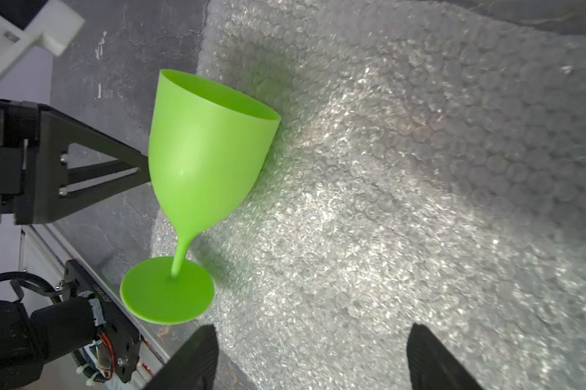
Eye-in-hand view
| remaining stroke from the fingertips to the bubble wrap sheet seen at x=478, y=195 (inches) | 3.1 |
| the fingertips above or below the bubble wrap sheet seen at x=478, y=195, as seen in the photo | below |
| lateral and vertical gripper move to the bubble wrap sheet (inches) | right: 3.8, then up: 0.4 |
